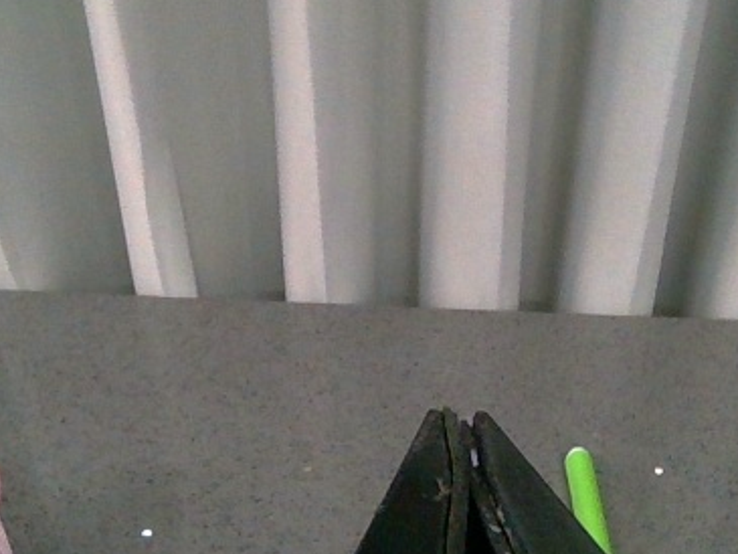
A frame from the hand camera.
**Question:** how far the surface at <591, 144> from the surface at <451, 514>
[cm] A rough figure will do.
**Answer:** 53 cm or so.

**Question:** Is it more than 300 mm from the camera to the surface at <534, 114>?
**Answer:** Yes

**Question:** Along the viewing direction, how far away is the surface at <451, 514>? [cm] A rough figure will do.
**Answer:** It's roughly 8 cm from the lens.

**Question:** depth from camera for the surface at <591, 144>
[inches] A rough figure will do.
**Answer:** About 23 in.

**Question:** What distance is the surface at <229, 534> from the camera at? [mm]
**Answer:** Estimated at 436 mm.

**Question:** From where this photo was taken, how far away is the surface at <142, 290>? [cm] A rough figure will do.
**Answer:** Looks like 66 cm.

